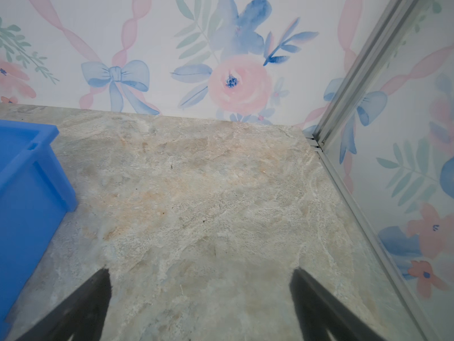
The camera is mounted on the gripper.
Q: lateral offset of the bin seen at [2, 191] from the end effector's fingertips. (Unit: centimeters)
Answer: I'd say 17.3 centimeters left.
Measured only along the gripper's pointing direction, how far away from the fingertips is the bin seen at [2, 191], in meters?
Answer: Close to 0.081 meters.
